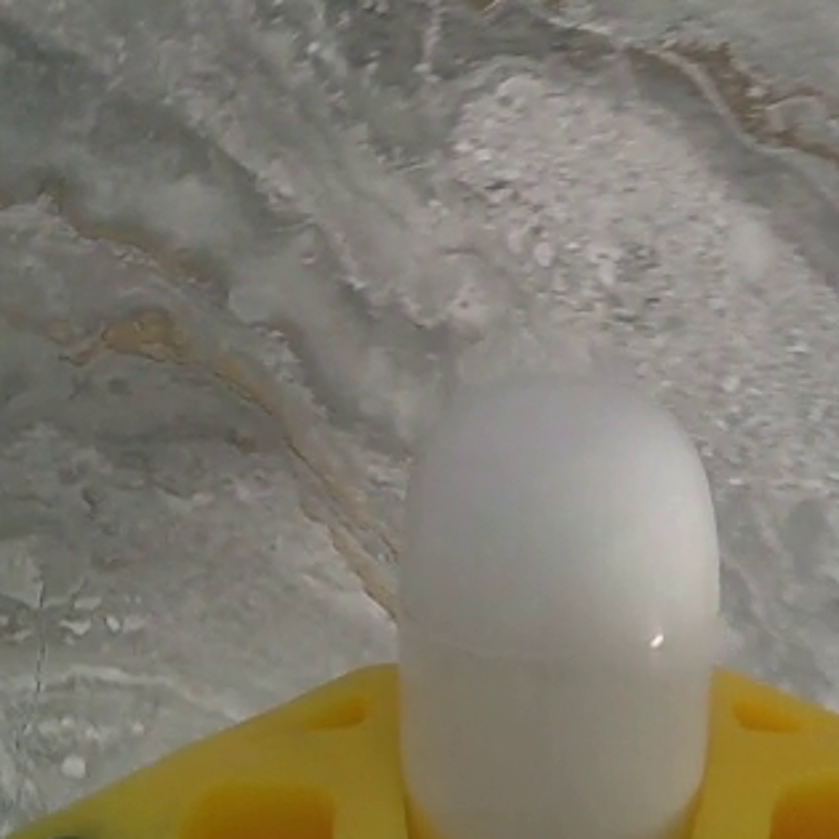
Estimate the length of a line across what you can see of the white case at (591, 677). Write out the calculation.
Actual size ≈ 2.0 cm
Edges: (400, 677), (709, 677)
Apparent size = 709 − 400 = 309 px
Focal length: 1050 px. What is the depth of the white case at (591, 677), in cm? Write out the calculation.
Depth = focal length × actual size / apparent size = 1050 × 2.0 / 309 = 6.8 cm
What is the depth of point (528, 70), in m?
0.179
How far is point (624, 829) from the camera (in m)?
0.063
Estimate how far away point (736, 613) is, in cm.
18.9
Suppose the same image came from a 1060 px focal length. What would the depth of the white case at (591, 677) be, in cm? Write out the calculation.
Depth = focal length × actual size / apparent size = 1060 × 2.0 / 309 = 6.9 cm
